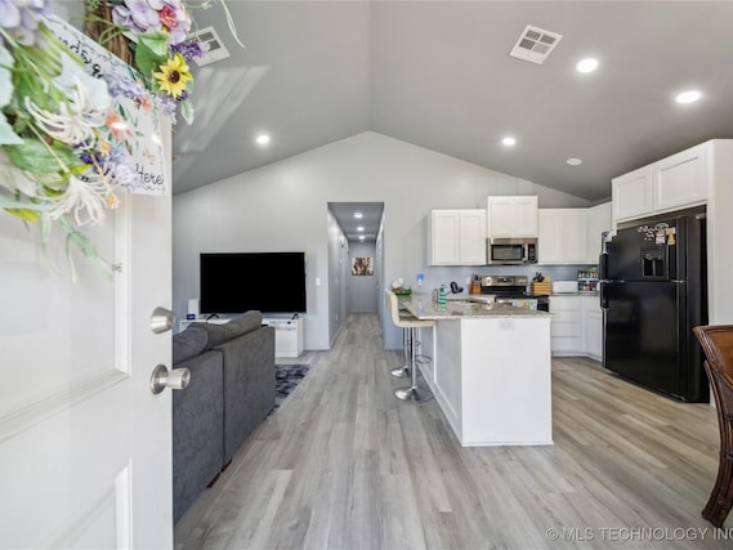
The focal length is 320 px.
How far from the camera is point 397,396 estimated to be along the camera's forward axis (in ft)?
10.1

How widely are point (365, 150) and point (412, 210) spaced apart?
1.23 m

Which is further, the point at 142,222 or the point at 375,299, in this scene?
the point at 375,299

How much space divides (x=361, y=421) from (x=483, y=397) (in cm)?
99

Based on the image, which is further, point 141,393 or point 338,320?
point 338,320

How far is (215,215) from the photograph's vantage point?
17.0ft

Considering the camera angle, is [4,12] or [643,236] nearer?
[4,12]

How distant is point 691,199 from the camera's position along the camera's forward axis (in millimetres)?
2845

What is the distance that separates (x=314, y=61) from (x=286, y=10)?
68 centimetres

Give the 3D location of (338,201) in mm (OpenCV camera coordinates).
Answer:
(-456, -1184, 5165)

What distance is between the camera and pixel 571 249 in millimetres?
4661

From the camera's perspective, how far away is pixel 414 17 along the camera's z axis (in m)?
2.64

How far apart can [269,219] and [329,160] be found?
4.41ft

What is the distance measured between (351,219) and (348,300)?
3.71 metres

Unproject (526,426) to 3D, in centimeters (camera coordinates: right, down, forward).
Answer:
(113, 108, 225)

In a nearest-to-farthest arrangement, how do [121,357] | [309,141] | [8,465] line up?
1. [8,465]
2. [121,357]
3. [309,141]

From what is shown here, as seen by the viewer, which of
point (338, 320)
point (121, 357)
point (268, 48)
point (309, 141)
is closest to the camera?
point (121, 357)

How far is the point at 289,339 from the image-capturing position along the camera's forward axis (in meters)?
4.68

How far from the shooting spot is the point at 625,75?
105 inches

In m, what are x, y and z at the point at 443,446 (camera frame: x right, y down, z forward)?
(0.54, 1.19, 2.22)

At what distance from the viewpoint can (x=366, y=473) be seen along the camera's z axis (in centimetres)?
192

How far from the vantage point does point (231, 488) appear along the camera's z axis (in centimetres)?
180

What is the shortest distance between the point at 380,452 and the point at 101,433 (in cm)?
192
